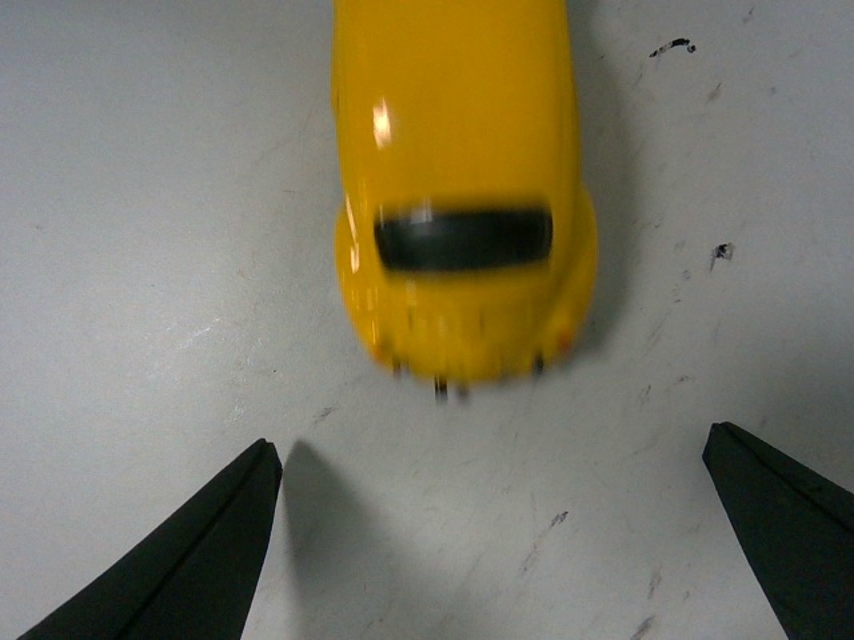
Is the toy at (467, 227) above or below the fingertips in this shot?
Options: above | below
above
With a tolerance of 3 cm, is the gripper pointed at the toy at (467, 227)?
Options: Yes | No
No
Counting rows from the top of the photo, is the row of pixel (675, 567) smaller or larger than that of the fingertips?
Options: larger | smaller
larger
